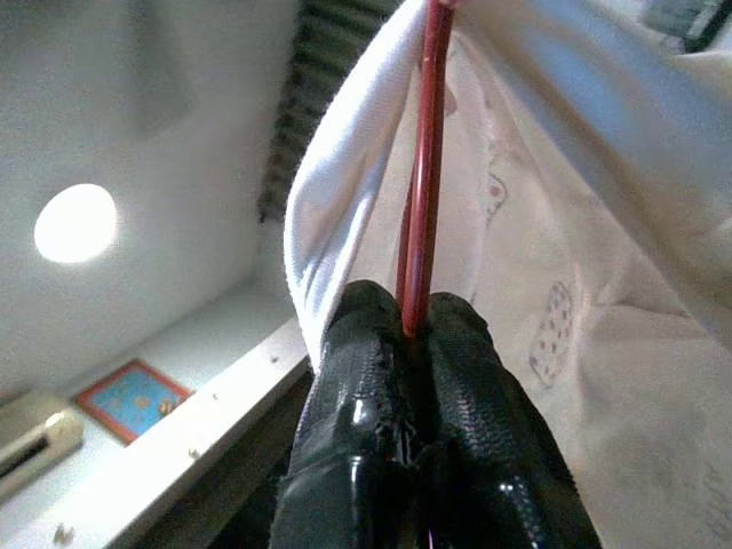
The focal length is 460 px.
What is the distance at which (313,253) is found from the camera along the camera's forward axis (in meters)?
0.095

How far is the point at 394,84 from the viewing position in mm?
94

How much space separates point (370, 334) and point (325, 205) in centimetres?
3.1

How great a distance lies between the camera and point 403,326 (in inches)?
3.20

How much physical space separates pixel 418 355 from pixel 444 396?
0.039 ft

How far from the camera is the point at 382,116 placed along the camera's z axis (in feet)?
0.307

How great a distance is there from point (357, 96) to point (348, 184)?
0.059 feet

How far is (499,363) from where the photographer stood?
2.78 inches

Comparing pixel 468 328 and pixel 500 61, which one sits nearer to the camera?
pixel 468 328

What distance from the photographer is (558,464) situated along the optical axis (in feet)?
0.200

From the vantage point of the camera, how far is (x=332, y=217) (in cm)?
9.4

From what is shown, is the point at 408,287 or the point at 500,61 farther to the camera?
the point at 500,61

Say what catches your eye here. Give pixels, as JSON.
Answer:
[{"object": "red hanger", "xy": [426, 160]}]

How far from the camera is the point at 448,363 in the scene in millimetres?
68

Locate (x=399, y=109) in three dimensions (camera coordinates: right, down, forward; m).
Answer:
(0.007, -0.033, 0.096)

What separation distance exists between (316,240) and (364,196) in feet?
0.044

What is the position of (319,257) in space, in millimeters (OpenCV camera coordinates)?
(-10, -2, 94)
